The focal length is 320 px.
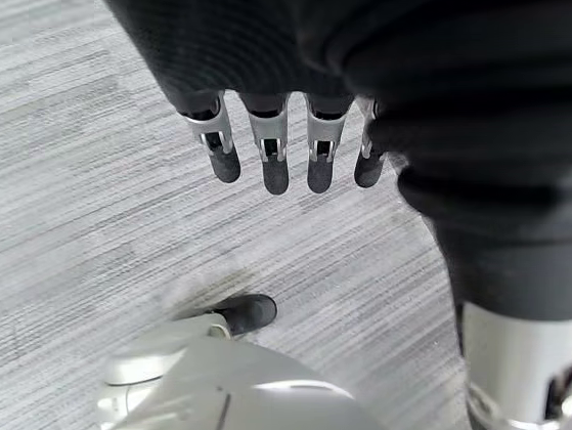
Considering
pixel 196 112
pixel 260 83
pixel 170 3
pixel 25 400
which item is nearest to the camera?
pixel 170 3

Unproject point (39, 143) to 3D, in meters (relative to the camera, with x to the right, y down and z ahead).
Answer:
(-0.381, -0.110, 0.516)

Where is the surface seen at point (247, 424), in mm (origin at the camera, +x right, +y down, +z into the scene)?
(-18, 97, 147)

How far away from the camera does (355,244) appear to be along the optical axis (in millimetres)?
560

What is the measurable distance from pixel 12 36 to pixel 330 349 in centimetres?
72.8

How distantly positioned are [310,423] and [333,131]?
13.6cm

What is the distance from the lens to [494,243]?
5.9cm

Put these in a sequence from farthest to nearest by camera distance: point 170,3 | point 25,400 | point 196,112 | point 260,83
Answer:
point 25,400, point 196,112, point 260,83, point 170,3

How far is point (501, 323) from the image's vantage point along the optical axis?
6.8 cm

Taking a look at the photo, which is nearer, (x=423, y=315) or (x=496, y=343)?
(x=496, y=343)

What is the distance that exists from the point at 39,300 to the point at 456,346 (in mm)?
673

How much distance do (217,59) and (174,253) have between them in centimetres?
48.1

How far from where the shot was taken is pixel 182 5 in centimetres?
6.3

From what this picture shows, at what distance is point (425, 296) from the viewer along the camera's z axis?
555 mm

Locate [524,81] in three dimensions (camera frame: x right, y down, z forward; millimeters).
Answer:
(35, -19, 46)

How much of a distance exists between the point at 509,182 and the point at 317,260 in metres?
0.500

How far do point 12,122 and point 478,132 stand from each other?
66.1cm

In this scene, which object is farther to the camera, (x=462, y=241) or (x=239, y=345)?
(x=239, y=345)

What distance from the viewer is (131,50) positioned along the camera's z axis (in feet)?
1.861

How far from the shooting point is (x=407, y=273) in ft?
1.837

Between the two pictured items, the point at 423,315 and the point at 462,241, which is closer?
the point at 462,241

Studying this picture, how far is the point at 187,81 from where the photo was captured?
0.281 ft

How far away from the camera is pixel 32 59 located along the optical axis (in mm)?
540
